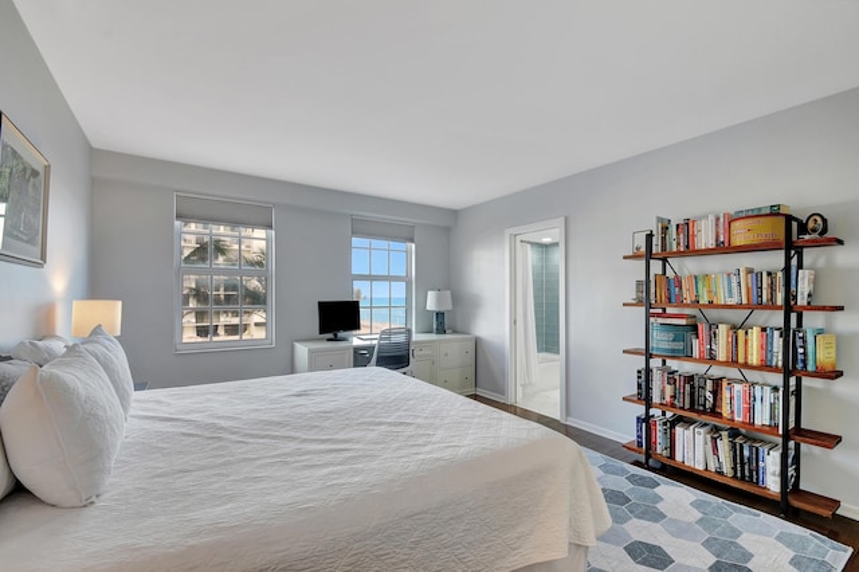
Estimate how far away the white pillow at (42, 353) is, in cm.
161.5
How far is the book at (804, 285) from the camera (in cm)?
225.0
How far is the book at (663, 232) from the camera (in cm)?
293.8
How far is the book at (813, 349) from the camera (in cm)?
222.5
